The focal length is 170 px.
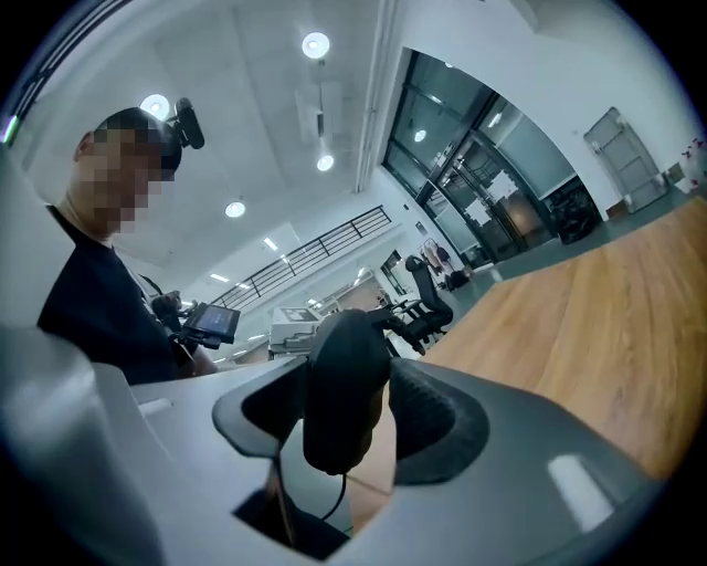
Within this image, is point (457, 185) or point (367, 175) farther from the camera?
point (367, 175)

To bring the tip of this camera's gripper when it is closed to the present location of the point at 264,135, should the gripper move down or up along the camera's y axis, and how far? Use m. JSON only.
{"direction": "up", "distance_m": 2.906}

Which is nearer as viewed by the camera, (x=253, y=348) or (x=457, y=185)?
(x=457, y=185)

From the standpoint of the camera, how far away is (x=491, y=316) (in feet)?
1.685

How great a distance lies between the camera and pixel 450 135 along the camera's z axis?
232.5cm

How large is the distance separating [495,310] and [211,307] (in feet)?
2.964

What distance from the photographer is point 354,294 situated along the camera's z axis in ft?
18.080

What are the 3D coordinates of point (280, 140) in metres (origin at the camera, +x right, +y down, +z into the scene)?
(-1.453, -2.905, 2.832)

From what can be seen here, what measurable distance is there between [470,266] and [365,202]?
352.2 cm

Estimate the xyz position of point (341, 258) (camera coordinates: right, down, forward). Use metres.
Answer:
(-0.189, -0.548, 4.584)

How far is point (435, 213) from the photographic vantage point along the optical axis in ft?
12.420

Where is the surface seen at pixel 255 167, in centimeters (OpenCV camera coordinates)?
(-201.0, -239.4, 298.4)

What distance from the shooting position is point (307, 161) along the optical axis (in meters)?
3.595

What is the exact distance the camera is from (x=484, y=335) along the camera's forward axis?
1.476 feet

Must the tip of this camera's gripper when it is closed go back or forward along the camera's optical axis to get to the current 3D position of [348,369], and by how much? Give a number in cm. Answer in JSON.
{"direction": "back", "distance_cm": 2.9}

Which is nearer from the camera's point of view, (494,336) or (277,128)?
(494,336)

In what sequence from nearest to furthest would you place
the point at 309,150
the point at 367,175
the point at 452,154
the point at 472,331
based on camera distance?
the point at 472,331
the point at 452,154
the point at 309,150
the point at 367,175

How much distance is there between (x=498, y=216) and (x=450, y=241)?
1404mm

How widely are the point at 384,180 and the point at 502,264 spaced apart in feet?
11.682

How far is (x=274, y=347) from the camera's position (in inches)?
8.23

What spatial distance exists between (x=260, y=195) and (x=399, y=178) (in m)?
3.631

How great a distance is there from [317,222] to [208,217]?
2891 mm

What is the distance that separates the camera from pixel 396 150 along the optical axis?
12.043ft

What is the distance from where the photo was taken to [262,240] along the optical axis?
438.0cm

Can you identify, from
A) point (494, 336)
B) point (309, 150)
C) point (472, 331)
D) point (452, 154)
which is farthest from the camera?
point (309, 150)

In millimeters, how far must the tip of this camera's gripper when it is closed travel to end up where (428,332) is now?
1636

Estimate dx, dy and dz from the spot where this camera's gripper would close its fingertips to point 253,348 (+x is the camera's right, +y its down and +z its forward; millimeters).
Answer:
(-2901, 2111, 4419)
